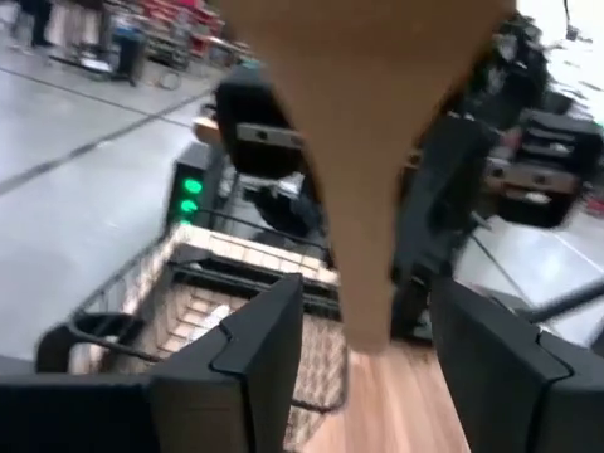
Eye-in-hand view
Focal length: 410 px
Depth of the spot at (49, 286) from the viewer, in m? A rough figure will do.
About 1.8 metres
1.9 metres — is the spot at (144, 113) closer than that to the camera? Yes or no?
No
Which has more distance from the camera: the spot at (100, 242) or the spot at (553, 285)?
The spot at (553, 285)
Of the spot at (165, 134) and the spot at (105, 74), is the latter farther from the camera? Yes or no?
Yes
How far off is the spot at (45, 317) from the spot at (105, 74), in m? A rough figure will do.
About 3.9 metres
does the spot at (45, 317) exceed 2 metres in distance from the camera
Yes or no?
No
